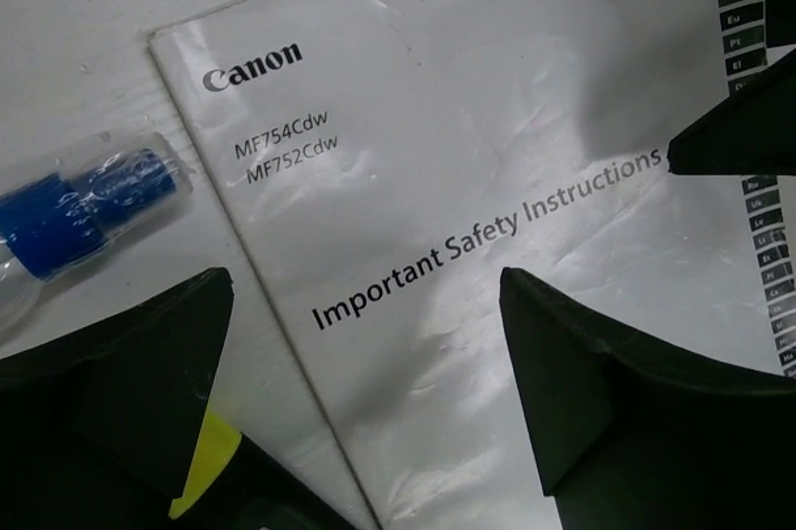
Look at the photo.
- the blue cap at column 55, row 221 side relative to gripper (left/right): Left.
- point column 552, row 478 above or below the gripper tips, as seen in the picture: Below.
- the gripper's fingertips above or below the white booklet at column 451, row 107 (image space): Below.
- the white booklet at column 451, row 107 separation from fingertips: 7 centimetres.
